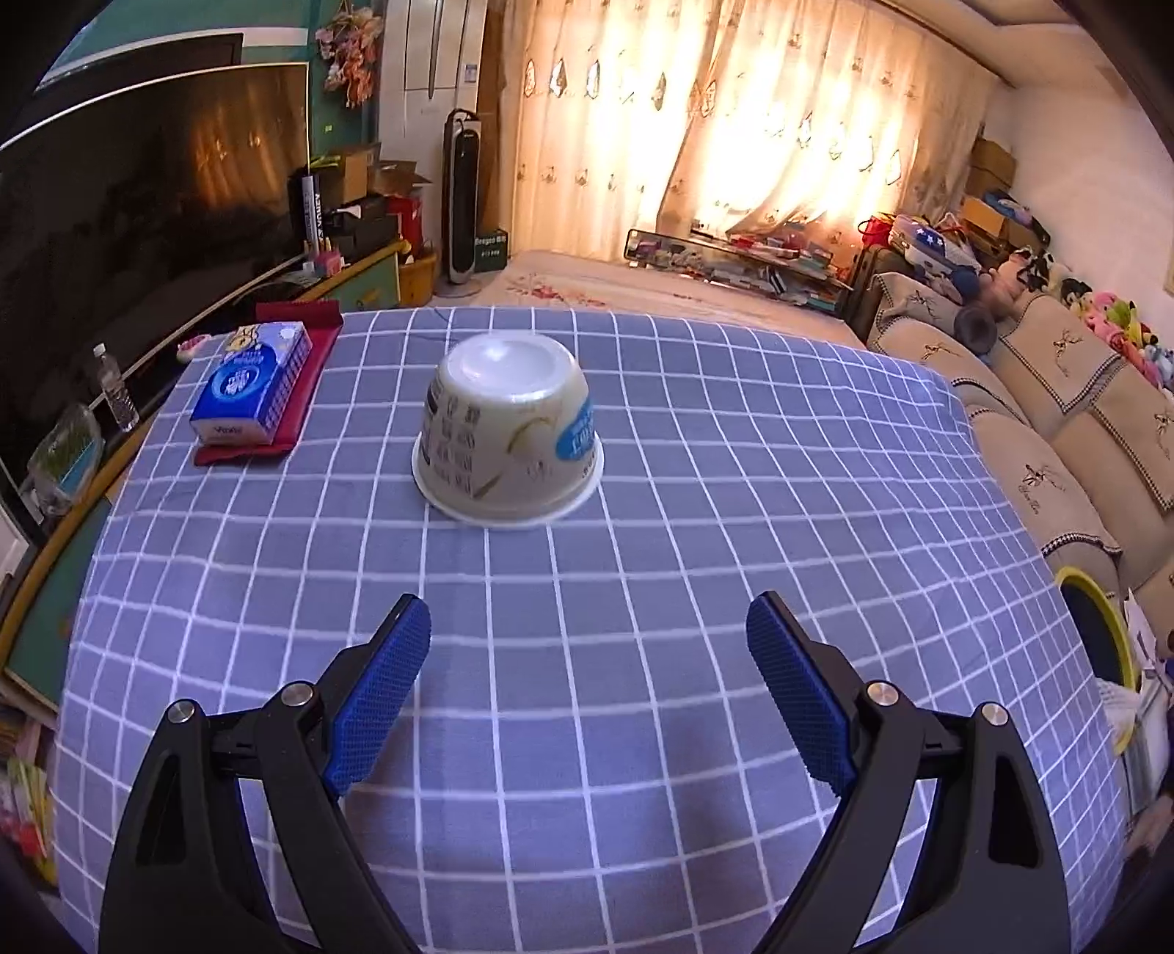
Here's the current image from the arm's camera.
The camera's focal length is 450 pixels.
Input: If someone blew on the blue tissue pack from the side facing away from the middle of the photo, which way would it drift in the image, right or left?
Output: right
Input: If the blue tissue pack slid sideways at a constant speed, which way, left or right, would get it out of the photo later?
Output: right
